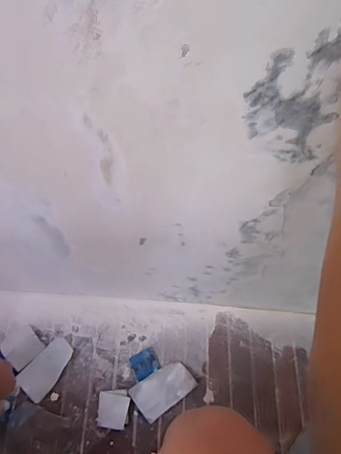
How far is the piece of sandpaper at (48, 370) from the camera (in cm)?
66.0
